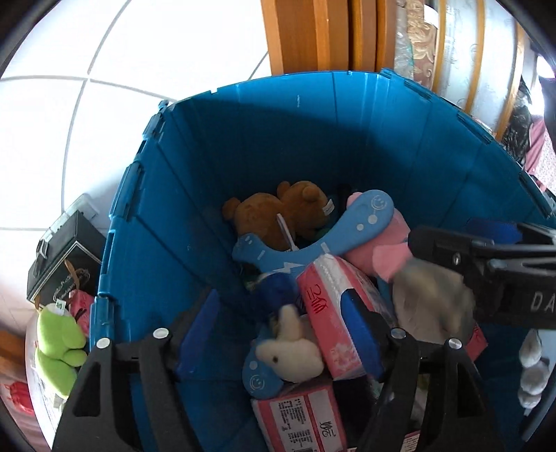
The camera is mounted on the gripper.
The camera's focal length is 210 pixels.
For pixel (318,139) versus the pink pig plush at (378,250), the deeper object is pixel (318,139).
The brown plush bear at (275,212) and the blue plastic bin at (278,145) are 0.120 m apart.
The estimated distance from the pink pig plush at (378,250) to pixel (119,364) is 0.221 m.
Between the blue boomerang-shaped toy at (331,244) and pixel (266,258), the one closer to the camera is the blue boomerang-shaped toy at (331,244).
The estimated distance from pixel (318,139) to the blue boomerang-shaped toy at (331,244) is 0.232 m.
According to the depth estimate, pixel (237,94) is 0.269 m from the camera.
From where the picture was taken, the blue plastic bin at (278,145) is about 0.355 m away.
